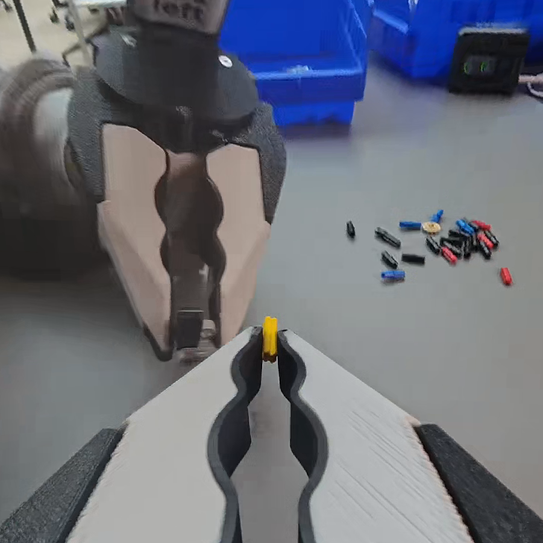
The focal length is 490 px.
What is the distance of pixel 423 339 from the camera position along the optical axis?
0.282 metres

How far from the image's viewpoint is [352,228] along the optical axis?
38.0 cm

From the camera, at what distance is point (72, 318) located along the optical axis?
1.034 ft

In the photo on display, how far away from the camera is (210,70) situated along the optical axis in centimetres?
25.3

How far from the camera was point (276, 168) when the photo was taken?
0.778 feet

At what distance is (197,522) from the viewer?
0.069 m

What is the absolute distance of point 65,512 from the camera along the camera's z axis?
70 millimetres

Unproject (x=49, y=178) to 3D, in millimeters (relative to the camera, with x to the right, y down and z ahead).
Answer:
(-145, -55, 340)

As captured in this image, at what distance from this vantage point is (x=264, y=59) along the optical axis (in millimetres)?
771

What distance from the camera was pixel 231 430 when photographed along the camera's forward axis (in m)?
0.094
